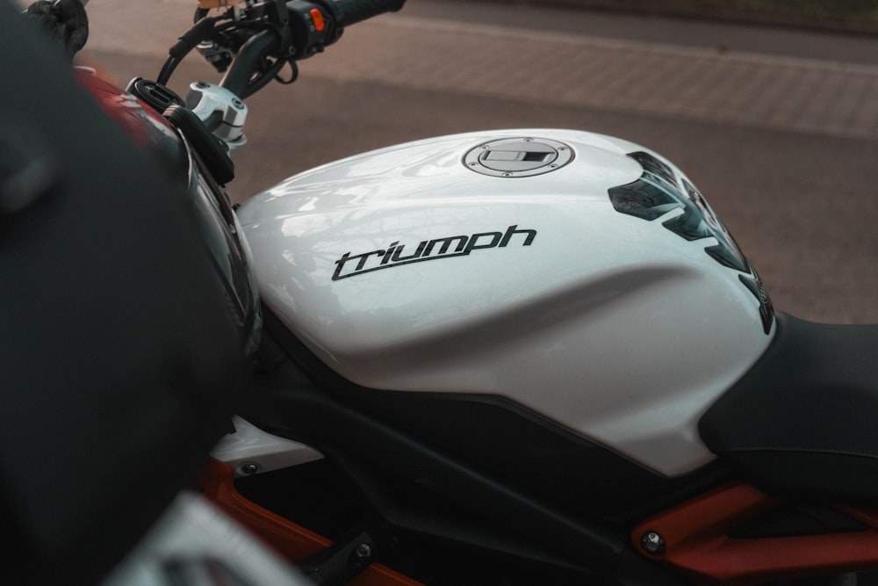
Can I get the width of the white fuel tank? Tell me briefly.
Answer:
I'd estimate 0.3 metres.
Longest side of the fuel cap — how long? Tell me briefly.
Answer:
Around 0.1 metres long.
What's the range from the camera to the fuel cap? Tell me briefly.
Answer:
About 1.5 metres.
